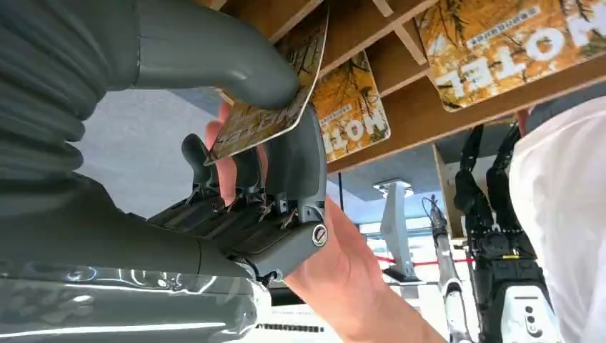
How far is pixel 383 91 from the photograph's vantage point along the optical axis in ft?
0.482

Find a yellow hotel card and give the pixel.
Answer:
[269,118]

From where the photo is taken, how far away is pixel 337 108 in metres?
0.162

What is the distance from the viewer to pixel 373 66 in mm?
154

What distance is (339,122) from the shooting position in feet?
0.530
